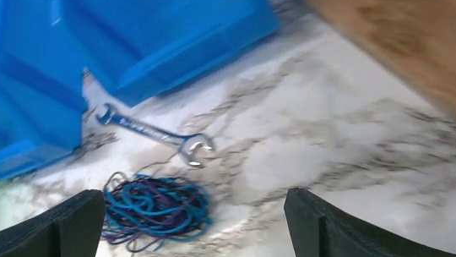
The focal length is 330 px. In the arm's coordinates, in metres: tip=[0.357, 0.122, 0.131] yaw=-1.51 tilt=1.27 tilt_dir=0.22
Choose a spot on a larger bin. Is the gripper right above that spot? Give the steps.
Larger bin: pixel (11, 104)
Going straight down, the gripper lands at: (270, 228)
Offset right in the picture: about -0.191 m
Offset up in the picture: about 0.107 m
Picture right, in the arm's axes = (cos(yaw), sin(yaw)) = (cos(-1.51), sin(-1.51)) = (0.061, -0.998)
Picture up, in the arm's axes = (-sin(yaw), cos(yaw)) = (0.998, 0.061)
Move = offset right * picture right + offset up * picture up = -0.191 * (0.061, -0.998) + 0.107 * (0.998, 0.061) = (0.095, 0.197) m
Target = tip + move = (0.357, 0.122) + (0.095, 0.197) = (0.452, 0.319) m
Distance to move = sqrt(0.095^2 + 0.197^2) = 0.219 m
Lined up (within 0.02 m)? 0.219 >= 0.02, so no
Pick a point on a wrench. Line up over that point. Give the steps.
Wrench: pixel (187, 144)
Going straight down, the gripper lands at: (270, 228)
Offset right in the picture: about -0.068 m
Offset up in the picture: about 0.077 m
Picture right, in the arm's axes = (cos(yaw), sin(yaw)) = (cos(-1.51), sin(-1.51)) = (0.061, -0.998)
Picture up, in the arm's axes = (-sin(yaw), cos(yaw)) = (0.998, 0.061)
Move = offset right * picture right + offset up * picture up = -0.068 * (0.061, -0.998) + 0.077 * (0.998, 0.061) = (0.073, 0.073) m
Target = tip + move = (0.357, 0.122) + (0.073, 0.073) = (0.430, 0.195) m
Distance to move = sqrt(0.073^2 + 0.073^2) = 0.103 m
Lined up before the move (within 0.02 m)? 0.103 >= 0.02, so no
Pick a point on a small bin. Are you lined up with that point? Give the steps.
Small bin: pixel (153, 16)
Going straight down, the gripper lands at: (270, 228)
Offset right in the picture: about -0.109 m
Offset up in the picture: about 0.235 m
Picture right, in the arm's axes = (cos(yaw), sin(yaw)) = (cos(-1.51), sin(-1.51)) = (0.061, -0.998)
Picture up, in the arm's axes = (-sin(yaw), cos(yaw)) = (0.998, 0.061)
Move = offset right * picture right + offset up * picture up = -0.109 * (0.061, -0.998) + 0.235 * (0.998, 0.061) = (0.228, 0.123) m
Target = tip + move = (0.357, 0.122) + (0.228, 0.123) = (0.585, 0.245) m
Distance to move = sqrt(0.228^2 + 0.123^2) = 0.259 m
Lined up (within 0.02 m)? 0.259 >= 0.02, so no
